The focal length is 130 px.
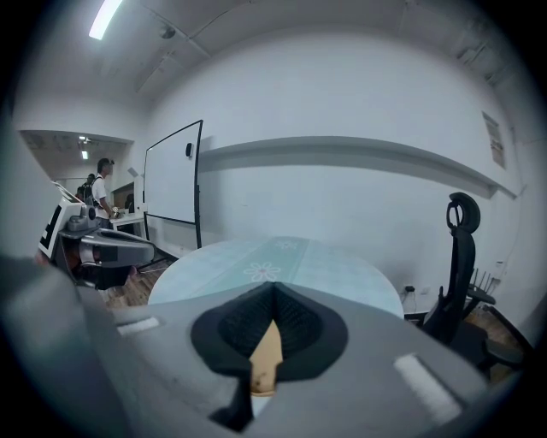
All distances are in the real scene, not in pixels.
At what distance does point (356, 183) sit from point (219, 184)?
1222 mm

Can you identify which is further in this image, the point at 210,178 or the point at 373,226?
the point at 210,178

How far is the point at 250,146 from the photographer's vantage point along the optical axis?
0.985 m

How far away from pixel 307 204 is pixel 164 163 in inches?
60.06

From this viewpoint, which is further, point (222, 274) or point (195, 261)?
point (195, 261)

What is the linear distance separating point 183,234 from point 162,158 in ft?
3.214

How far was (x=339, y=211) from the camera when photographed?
35.36 inches

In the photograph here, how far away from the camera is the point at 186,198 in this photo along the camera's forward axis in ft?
3.296

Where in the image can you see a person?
(100,184)

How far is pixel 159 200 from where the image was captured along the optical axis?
1.178m

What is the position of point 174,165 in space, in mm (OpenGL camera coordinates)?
(-975, 516, -1017)

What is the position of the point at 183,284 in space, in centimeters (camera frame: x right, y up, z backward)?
(-34.1, -24.5, -38.9)

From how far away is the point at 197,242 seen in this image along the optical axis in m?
1.016

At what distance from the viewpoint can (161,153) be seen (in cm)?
108.9

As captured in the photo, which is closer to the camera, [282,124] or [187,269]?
[187,269]

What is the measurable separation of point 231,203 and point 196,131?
2.396 ft

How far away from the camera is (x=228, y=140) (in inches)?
37.56

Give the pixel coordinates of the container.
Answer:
(266, 353)

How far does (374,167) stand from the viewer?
76.8cm
